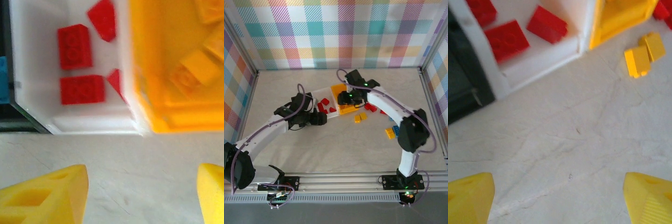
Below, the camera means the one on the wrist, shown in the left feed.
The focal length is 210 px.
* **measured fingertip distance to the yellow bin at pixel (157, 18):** 0.167 meters
